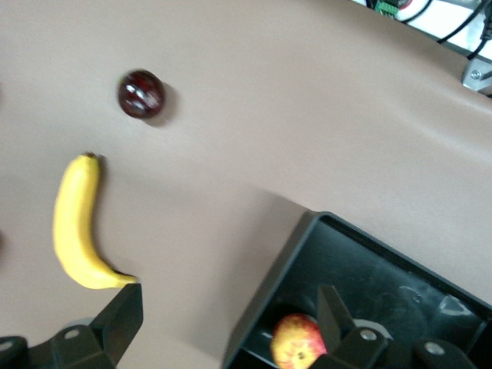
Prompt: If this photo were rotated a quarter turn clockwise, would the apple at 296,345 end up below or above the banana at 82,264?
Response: Below

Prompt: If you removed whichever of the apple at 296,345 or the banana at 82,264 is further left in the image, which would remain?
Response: The apple

